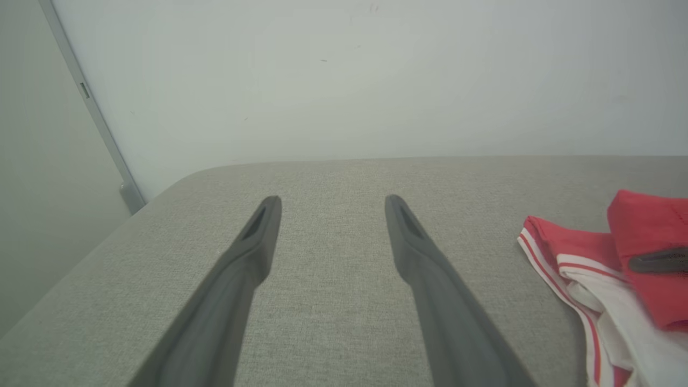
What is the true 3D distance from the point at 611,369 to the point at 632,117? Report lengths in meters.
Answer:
0.707 m
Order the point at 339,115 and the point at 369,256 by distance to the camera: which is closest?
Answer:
the point at 369,256
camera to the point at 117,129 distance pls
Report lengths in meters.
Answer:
0.706 m
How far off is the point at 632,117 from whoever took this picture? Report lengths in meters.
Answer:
0.571 m
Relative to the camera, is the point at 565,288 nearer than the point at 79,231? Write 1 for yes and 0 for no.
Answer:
1
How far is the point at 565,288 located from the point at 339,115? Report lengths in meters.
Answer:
0.526 m
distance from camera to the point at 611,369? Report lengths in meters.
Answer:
0.152 m
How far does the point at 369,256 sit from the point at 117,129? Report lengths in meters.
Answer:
0.822 m
